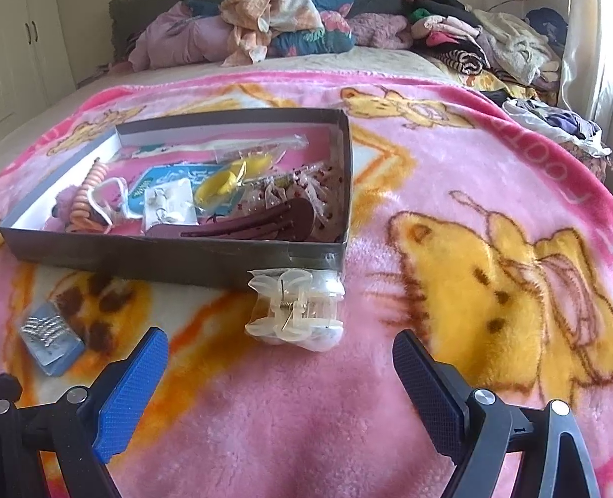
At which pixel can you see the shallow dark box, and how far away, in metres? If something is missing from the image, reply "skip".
164,263, 0.16 meters

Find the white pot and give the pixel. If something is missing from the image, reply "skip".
skip

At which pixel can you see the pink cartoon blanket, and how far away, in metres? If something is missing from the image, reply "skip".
457,233, 0.20 meters

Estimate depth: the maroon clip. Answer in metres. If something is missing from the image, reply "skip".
The depth is 0.18 meters.

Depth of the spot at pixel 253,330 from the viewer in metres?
Somewhere near 0.13 meters.

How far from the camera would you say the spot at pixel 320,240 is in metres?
0.17 meters.

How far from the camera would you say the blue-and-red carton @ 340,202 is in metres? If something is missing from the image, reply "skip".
skip

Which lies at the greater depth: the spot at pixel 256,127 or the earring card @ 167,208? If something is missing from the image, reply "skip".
Probably the spot at pixel 256,127.

